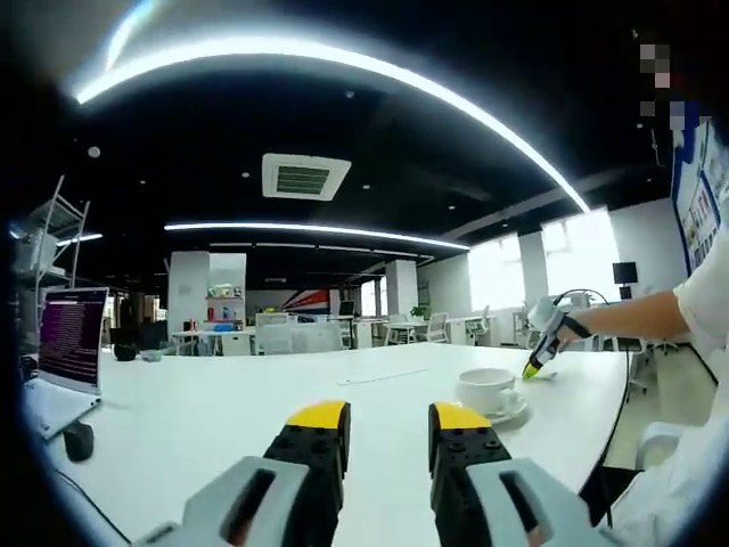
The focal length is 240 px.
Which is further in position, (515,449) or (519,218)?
(519,218)

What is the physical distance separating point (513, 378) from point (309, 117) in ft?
8.05

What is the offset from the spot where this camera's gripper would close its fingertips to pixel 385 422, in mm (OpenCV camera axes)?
(8, 164, 247)

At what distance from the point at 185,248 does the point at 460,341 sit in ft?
20.93

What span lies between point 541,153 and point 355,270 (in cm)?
488.7

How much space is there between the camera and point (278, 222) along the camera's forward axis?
3.69m

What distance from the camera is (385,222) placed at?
439.5 centimetres

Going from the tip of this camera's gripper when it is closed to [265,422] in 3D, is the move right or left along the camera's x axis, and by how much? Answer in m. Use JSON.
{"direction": "left", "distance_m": 0.201}

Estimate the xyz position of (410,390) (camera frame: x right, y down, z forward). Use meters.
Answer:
(0.067, 0.223, 0.538)

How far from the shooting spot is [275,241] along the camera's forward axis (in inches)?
189.29

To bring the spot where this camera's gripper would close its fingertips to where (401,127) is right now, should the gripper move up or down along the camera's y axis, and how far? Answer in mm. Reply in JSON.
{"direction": "up", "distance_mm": 1756}

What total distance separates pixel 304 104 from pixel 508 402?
239.8 cm

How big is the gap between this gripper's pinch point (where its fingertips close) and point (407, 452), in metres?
0.22

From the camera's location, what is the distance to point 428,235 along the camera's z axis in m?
5.19

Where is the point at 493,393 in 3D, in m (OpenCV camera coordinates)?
(0.164, 0.144, 0.308)

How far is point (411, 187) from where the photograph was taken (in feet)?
10.50

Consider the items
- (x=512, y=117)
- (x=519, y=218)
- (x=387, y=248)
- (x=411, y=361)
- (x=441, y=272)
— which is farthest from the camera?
(x=441, y=272)

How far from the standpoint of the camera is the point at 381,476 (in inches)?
8.53

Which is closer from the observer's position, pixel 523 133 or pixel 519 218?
pixel 523 133

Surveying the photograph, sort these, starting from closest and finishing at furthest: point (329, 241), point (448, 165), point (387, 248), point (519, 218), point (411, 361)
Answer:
point (411, 361) → point (448, 165) → point (519, 218) → point (329, 241) → point (387, 248)

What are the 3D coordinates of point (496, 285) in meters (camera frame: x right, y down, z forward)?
(2.721, -0.251, 5.326)

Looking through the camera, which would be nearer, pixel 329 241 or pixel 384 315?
pixel 329 241

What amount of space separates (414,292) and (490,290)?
1.97 meters

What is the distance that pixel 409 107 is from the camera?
1728mm

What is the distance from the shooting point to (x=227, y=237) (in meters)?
4.18

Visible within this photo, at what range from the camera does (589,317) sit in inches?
15.06

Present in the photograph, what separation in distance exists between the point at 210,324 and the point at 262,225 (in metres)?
1.88
